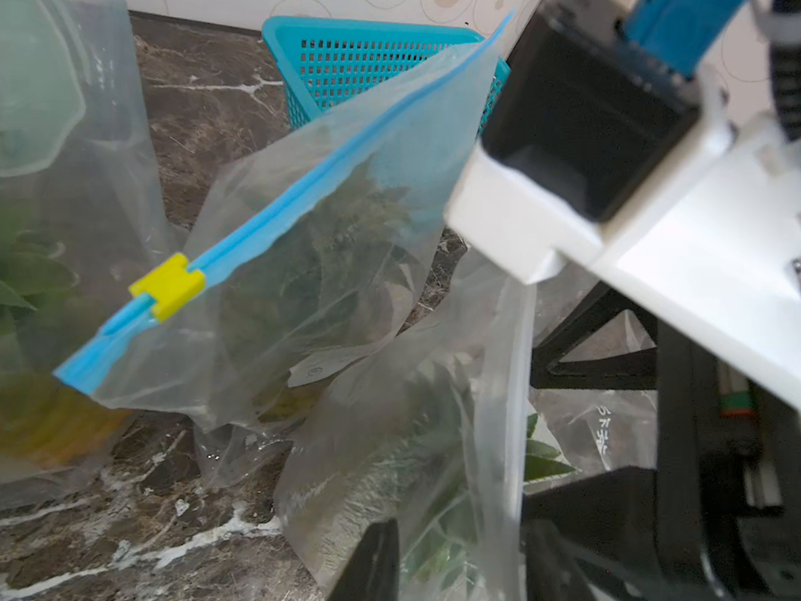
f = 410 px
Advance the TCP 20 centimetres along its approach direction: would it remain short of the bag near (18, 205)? No
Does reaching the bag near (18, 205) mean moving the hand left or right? left
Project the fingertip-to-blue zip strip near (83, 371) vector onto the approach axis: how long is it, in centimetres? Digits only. 1.2
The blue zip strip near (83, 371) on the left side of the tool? Yes
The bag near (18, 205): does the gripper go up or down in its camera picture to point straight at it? up
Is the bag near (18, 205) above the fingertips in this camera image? Yes
